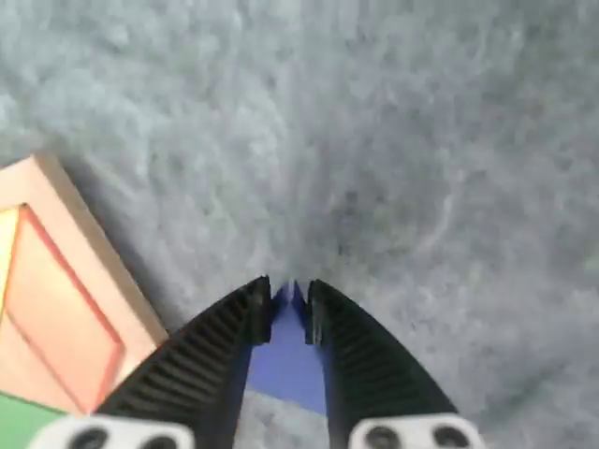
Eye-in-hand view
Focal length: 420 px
Input: Point (570,65) vs point (489,314), which is nearer the lens?
Output: point (570,65)
Input: how far away is point (222,100) from the camera in this shot
(Unit: inches) Digits only.
Output: 4.5
Input: Tell me the distance from the viewpoint to point (583,382). (Unit: inches) Digits only.
Output: 5.7
